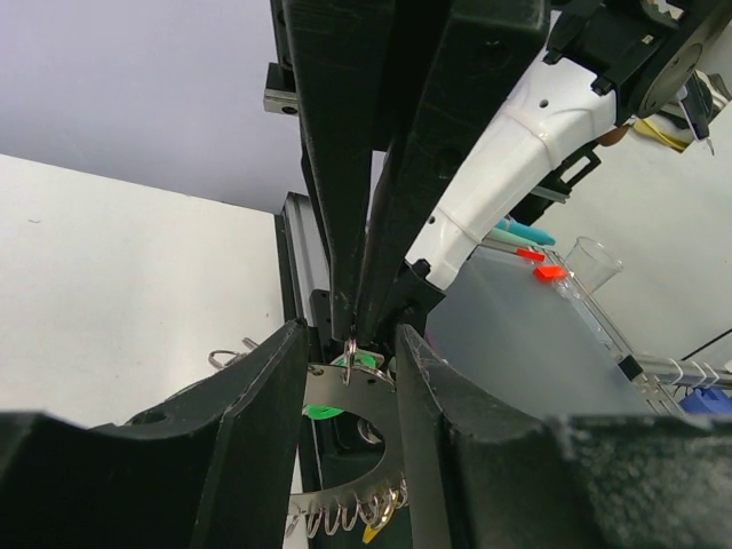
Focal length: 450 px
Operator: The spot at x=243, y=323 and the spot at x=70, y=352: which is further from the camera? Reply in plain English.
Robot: the spot at x=243, y=323
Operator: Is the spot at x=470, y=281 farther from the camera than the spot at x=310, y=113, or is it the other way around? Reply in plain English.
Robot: The spot at x=470, y=281.
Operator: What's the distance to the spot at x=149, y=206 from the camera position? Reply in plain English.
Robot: 20.7 in or so.
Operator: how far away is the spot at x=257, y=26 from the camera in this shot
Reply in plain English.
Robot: That's 20.0 in.
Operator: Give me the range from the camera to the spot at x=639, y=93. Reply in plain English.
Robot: Maybe 12.5 in.
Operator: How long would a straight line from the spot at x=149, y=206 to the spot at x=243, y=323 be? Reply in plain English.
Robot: Around 7.8 in, point to point.
